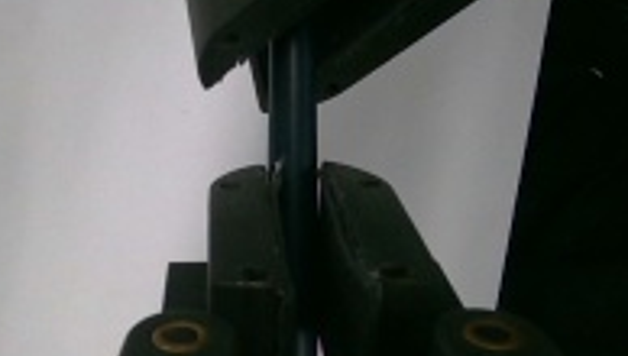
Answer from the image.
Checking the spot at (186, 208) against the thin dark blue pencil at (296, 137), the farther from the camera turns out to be the spot at (186, 208).
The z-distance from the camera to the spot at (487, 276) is 23.3 cm.
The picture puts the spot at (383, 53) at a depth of 10.3 cm.
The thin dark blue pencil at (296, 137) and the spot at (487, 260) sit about 15.4 cm from each other.
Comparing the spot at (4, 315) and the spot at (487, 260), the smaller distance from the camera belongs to the spot at (4, 315).
